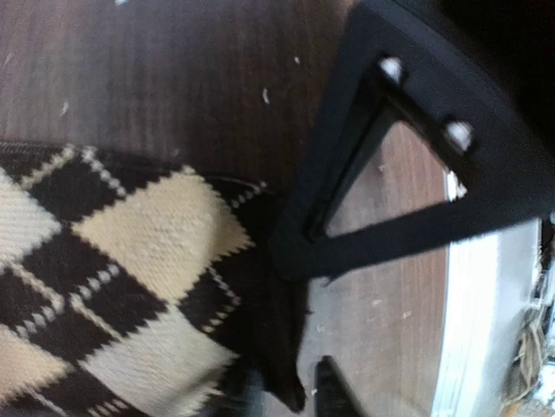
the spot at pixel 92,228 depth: 2.6 in.
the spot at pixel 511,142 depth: 1.6 in.
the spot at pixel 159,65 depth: 3.0 in.
